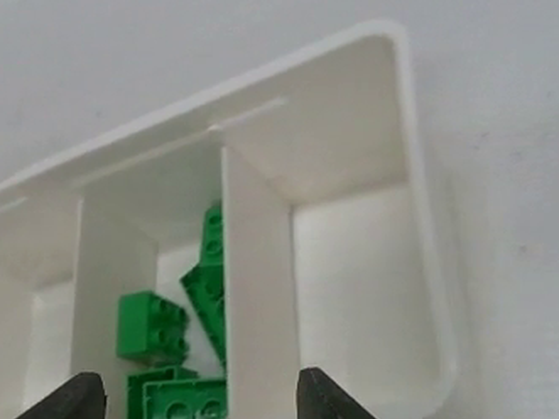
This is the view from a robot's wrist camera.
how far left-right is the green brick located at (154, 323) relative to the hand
Best guess: 2.8 cm left.

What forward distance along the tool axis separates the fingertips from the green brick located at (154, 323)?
12.1 cm or so.

